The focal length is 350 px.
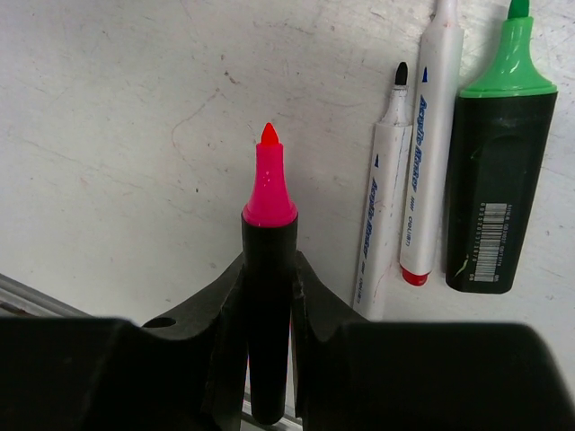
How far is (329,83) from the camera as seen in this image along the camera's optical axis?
130 mm

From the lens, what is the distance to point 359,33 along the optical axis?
12.2 cm

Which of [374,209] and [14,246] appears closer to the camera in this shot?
[374,209]

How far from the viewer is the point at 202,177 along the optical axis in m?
0.156

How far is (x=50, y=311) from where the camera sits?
226mm

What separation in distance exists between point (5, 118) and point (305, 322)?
18.3cm

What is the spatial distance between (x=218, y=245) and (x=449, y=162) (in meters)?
0.106

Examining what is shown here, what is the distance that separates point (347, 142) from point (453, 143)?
3.8 centimetres

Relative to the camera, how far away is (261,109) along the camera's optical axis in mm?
139

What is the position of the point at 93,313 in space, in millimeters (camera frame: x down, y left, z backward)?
(55, 115, -207)

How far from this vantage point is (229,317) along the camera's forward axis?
0.268 ft

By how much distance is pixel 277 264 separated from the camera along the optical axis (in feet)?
0.357

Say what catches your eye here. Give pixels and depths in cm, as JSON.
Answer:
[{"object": "green-tipped marker", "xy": [499, 180], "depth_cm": 11.5}, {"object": "black marker", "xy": [269, 235], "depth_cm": 10.3}]

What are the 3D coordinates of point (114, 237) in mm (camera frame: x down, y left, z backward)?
(9, 90, -181)

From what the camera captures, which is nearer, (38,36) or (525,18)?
(525,18)

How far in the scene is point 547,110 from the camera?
0.346ft

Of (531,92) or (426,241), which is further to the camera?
(426,241)

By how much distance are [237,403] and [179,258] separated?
0.099 meters
